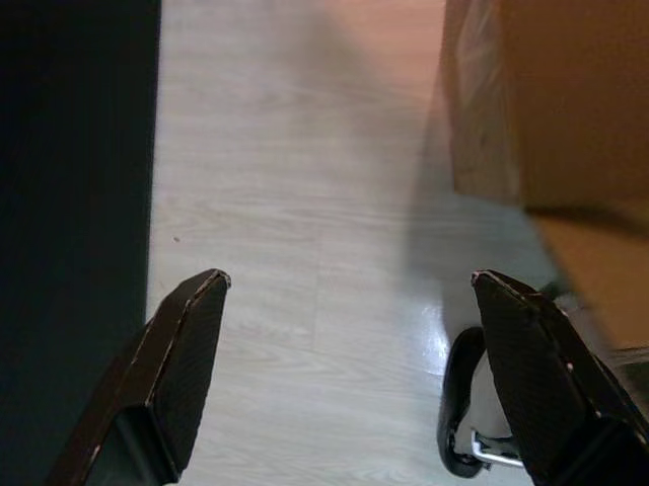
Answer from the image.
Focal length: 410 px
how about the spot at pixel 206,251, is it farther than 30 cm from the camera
yep
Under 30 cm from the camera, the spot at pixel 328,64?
nope
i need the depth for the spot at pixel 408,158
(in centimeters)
55.5
